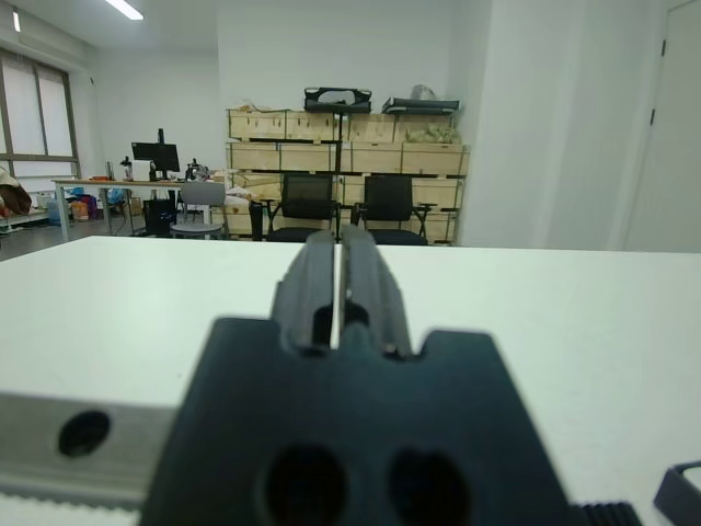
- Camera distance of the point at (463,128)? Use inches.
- 103.0 inches.
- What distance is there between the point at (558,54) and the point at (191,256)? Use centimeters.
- 278.9 centimeters.
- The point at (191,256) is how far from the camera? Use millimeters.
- 545 millimeters.
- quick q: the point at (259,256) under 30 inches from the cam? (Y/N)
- Y.
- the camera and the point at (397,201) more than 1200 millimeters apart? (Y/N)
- Y.
